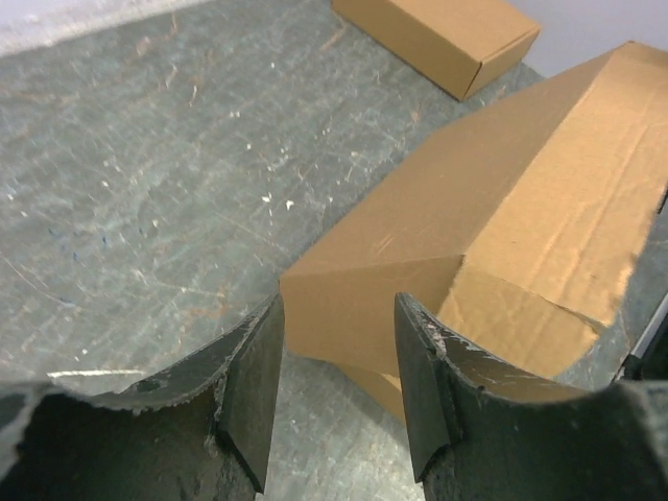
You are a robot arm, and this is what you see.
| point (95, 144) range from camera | 42.2 cm |
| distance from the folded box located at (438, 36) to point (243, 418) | 57.5 cm |
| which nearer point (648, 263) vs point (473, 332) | Point (473, 332) |
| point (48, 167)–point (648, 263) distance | 67.9 cm |
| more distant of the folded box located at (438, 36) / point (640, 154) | The folded box located at (438, 36) |
